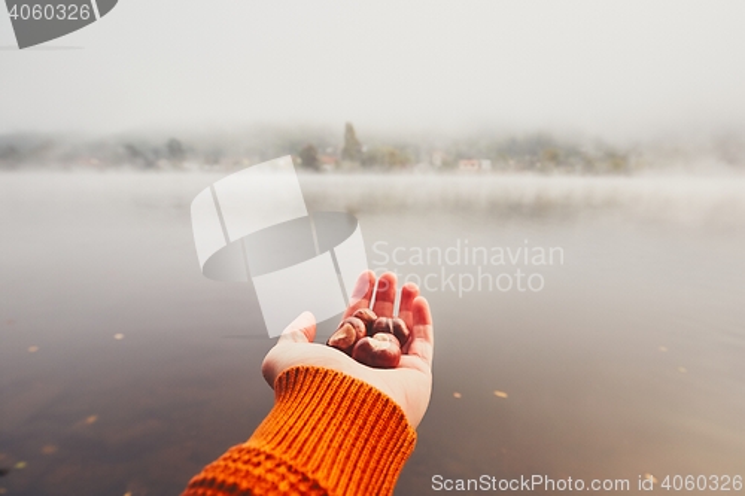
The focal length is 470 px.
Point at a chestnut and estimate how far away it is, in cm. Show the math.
Pixel: (377, 350)
Opposite edges: (352, 350), (400, 350)
Apparent size = 400 - 352 = 48 px
Physical size ≈ 3.1 cm
Distance from the camera = focal length × physical size / apparent size = 470 × 3.1 / 48 = 30.4 cm
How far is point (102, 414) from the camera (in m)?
0.295
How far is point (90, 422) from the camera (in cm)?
28.9
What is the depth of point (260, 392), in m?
0.315
